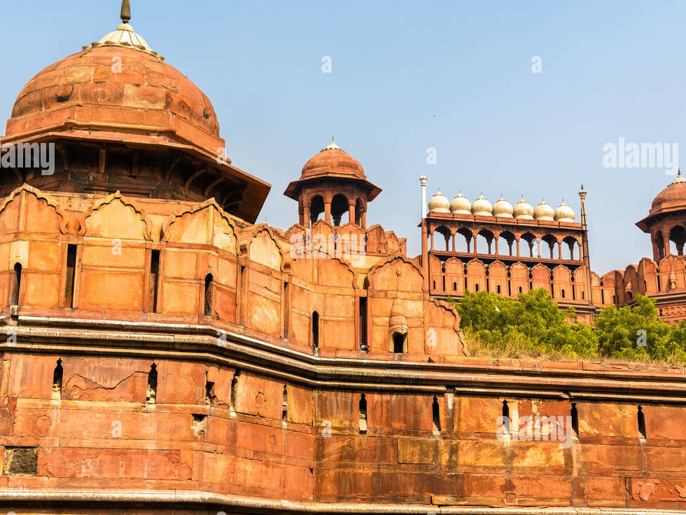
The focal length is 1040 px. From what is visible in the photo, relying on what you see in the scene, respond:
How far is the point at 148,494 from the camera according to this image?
12578mm

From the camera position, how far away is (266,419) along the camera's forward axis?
1425 cm

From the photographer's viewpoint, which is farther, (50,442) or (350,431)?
(350,431)

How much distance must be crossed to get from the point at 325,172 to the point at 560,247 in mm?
16782

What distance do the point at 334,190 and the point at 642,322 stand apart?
15.2 meters

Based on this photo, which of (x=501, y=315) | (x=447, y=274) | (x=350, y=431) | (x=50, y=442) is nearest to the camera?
(x=50, y=442)

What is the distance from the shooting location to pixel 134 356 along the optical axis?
13297 mm

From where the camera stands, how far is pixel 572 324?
42061 millimetres

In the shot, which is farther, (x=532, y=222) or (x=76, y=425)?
(x=532, y=222)

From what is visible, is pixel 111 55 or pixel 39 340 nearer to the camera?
pixel 39 340

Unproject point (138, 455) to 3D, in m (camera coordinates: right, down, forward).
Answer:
(-2.55, 2.47, 12.89)

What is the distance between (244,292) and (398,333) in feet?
9.01

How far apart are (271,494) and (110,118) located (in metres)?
6.15

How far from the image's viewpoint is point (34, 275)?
44.4 feet

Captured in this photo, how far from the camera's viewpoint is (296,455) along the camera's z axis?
14.7m

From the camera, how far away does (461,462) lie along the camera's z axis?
15410mm

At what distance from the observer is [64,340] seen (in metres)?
13.1

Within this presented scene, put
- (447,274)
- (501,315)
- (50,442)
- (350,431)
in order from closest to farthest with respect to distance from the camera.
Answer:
(50,442) < (350,431) < (501,315) < (447,274)

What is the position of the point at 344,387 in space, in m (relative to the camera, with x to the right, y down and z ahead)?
(0.02, 1.93, 15.37)

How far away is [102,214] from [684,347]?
30.8 metres

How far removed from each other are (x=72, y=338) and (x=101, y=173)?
3.23 metres

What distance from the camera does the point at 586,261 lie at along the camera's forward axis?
57.3m

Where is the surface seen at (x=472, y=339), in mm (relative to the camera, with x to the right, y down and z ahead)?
(2257, 1432, 18212)
